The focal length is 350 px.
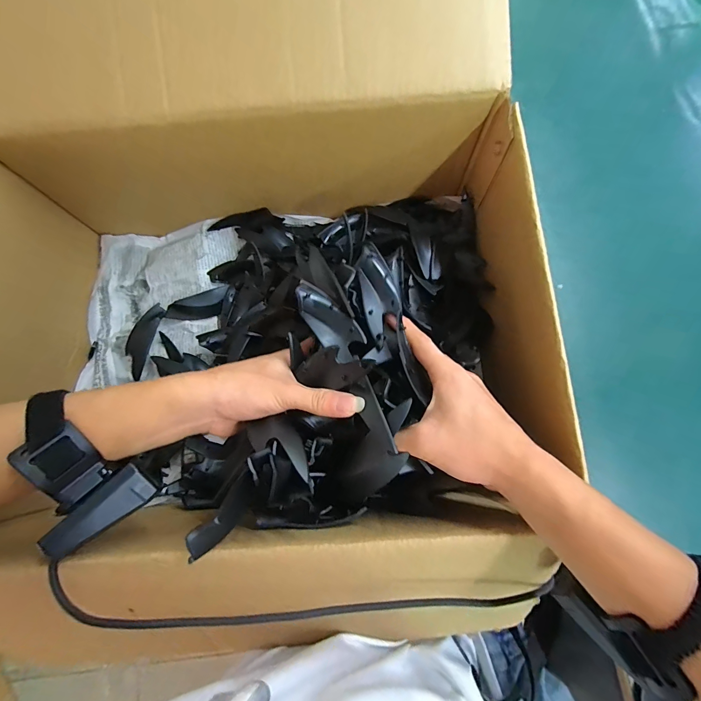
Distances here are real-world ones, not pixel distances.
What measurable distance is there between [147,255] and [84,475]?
1.105 ft

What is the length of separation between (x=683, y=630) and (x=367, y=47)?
44.3 centimetres

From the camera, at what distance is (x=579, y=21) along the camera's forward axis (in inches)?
22.97

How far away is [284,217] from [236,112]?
0.145 meters

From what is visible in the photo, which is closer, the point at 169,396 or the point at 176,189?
the point at 169,396

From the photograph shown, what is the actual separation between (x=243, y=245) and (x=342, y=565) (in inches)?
15.88

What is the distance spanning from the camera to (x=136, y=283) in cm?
47.7

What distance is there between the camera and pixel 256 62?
30.9 centimetres

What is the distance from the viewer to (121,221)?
462mm

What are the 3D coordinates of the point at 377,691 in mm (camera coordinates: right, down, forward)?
(20, 253, 260)

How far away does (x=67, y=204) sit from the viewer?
416mm

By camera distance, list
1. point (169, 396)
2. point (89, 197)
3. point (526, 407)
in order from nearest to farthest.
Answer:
point (169, 396) < point (526, 407) < point (89, 197)

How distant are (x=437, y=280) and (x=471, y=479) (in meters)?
0.226

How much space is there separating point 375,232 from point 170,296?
0.283m

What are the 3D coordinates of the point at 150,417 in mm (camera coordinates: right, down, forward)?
(-139, 46, 243)

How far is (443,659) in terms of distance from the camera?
0.337m

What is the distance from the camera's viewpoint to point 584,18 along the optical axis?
1.889 ft

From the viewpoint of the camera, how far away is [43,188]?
38.5 cm

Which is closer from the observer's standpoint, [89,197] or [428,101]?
[428,101]

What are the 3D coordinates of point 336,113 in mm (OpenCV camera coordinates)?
(-13, -215, 319)

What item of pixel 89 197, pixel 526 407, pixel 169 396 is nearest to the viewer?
pixel 169 396

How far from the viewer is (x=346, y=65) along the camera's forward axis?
1.009 feet
